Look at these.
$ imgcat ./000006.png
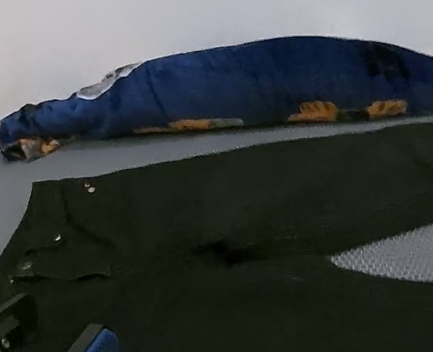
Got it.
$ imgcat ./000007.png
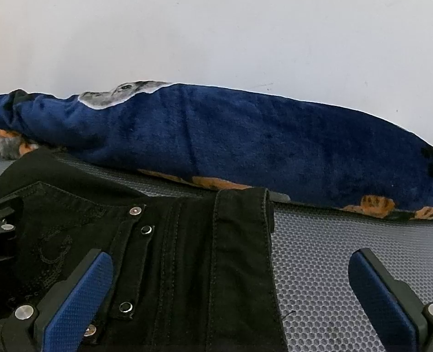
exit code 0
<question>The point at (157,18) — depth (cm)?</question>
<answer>I'd estimate 35.7 cm.</answer>
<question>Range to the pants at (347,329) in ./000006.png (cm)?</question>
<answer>Close to 25.6 cm.</answer>
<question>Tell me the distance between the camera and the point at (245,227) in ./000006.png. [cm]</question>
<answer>Close to 36.9 cm.</answer>
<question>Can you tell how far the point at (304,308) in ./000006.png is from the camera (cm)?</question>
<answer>Roughly 28.0 cm from the viewpoint.</answer>
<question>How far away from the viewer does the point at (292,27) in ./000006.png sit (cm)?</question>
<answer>Roughly 59.2 cm from the viewpoint.</answer>
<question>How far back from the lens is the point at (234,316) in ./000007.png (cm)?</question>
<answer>Estimated at 12.8 cm.</answer>
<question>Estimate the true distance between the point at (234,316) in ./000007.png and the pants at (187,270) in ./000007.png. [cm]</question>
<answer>My estimate is 4.8 cm.</answer>
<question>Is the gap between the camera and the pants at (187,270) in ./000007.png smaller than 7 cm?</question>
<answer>no</answer>
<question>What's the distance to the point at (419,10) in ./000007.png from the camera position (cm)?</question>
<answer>The camera is 28.8 cm from the point at (419,10) in ./000007.png.</answer>
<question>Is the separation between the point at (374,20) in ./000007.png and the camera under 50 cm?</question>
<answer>yes</answer>
